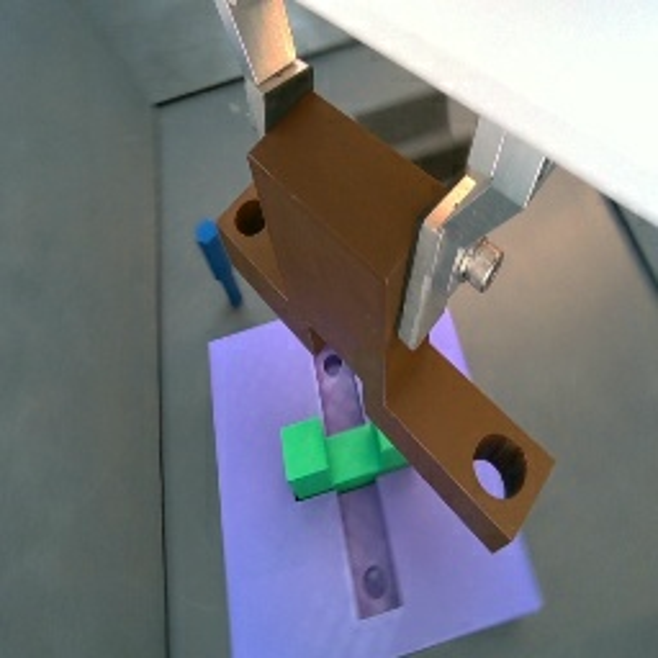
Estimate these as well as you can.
Camera-to-spot at (x=39, y=502) range?
Options: 14.0 cm | 32.5 cm | 21.3 cm
=> 32.5 cm
Camera-to-spot at (x=194, y=263) range?
Options: 81.3 cm | 49.9 cm
=> 49.9 cm
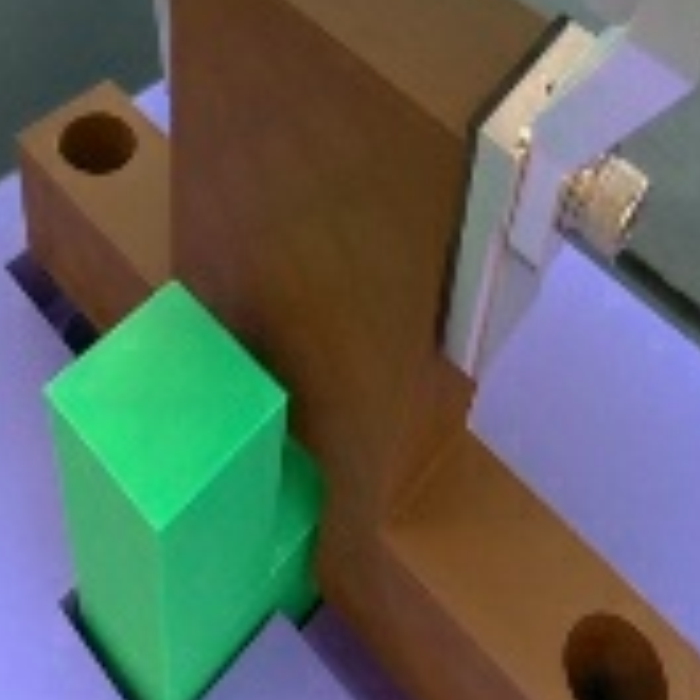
Camera-to-spot at (x=310, y=448) range?
Options: 16.2 cm | 29.6 cm
=> 16.2 cm
Camera-to-spot at (x=310, y=522) range?
Options: 17.5 cm | 30.4 cm
=> 17.5 cm
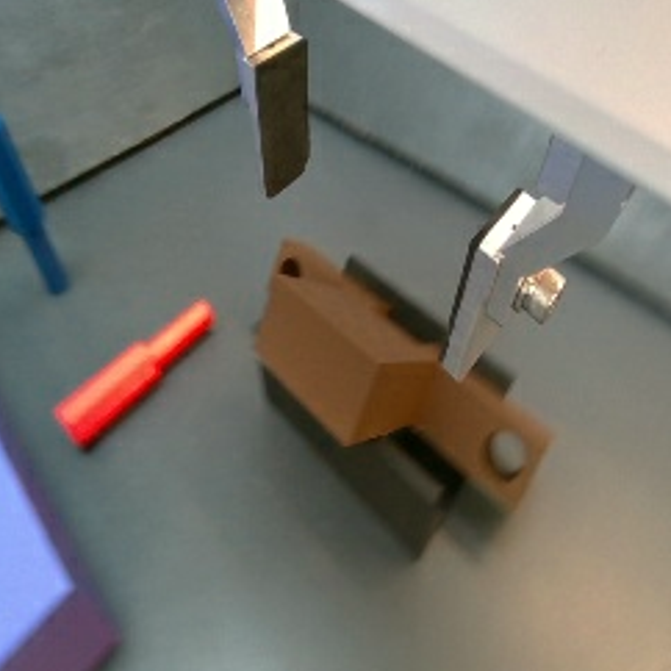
Camera-to-spot at (x=223, y=228) range?
Options: 37.2 cm | 73.9 cm
=> 37.2 cm
Camera-to-spot at (x=170, y=48) range?
Options: 45.7 cm | 25.9 cm
=> 45.7 cm
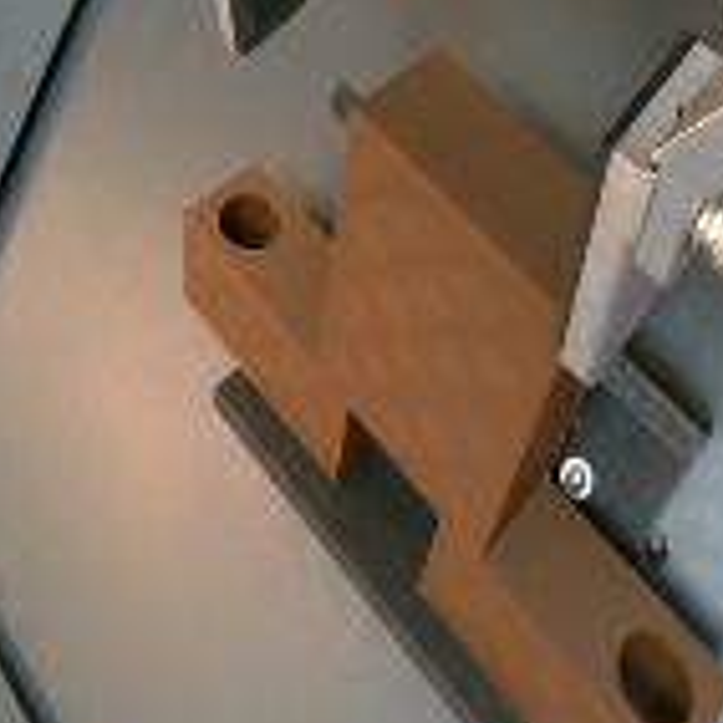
Camera-to-spot at (x=119, y=226) range?
Options: 31.8 cm | 89.0 cm | 53.3 cm | 19.0 cm
=> 31.8 cm
Camera-to-spot at (x=84, y=84) range?
Options: 32.8 cm | 48.8 cm
=> 32.8 cm
